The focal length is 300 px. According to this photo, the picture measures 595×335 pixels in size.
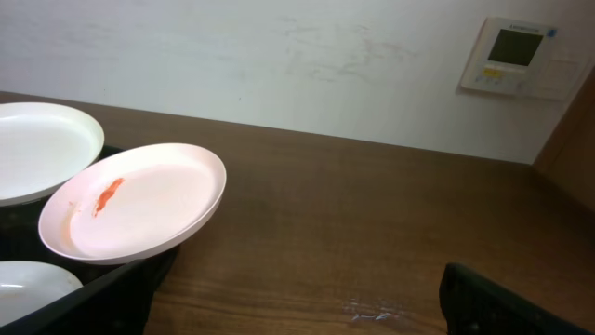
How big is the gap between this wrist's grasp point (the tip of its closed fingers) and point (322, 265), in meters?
0.240

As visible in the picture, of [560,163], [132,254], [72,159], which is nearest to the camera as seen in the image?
[132,254]

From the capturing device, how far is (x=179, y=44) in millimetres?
543

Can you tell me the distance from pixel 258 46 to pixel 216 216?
1.094 ft

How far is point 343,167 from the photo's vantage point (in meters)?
0.519

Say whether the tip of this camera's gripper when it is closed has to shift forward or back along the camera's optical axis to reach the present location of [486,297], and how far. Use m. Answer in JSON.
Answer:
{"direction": "back", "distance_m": 0.022}

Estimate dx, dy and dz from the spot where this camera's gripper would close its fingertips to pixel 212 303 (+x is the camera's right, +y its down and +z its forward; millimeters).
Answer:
(-73, 86, 171)

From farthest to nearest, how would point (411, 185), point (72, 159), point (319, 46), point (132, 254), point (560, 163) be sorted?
point (560, 163) > point (319, 46) > point (411, 185) > point (72, 159) > point (132, 254)

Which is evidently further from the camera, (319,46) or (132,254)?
(319,46)

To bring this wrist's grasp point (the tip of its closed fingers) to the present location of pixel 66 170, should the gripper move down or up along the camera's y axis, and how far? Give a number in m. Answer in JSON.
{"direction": "up", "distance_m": 0.030}

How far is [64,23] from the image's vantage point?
1.723 ft

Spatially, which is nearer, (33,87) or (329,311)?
(329,311)

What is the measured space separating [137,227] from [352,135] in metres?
0.450

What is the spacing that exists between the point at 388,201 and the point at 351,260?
144 mm

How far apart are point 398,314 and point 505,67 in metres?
0.522

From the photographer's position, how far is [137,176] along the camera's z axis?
378 mm

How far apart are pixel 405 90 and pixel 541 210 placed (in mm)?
306

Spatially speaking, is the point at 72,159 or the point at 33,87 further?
the point at 33,87

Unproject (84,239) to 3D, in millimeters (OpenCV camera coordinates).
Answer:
(-206, 71, 292)

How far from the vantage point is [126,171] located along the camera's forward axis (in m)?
0.379

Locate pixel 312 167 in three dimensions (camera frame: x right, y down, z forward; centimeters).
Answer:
(3.0, 0.1, 50.3)

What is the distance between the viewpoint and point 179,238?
0.273m

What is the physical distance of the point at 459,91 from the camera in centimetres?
58.9

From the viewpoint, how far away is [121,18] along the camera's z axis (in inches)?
20.51

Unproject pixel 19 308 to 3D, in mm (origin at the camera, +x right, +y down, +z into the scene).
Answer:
(-210, 108, 228)

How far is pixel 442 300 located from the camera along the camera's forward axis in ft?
0.307

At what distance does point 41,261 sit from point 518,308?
35.4cm
